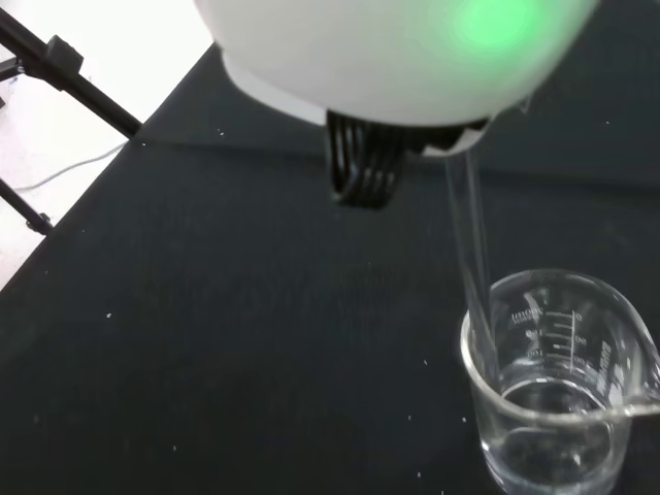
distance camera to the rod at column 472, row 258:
39.0 centimeters
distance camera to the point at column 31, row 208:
101.4 centimeters
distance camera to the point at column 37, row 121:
208.9 centimeters
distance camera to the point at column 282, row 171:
49.2 centimeters
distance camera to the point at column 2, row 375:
42.3 centimeters
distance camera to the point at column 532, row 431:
23.1 centimeters
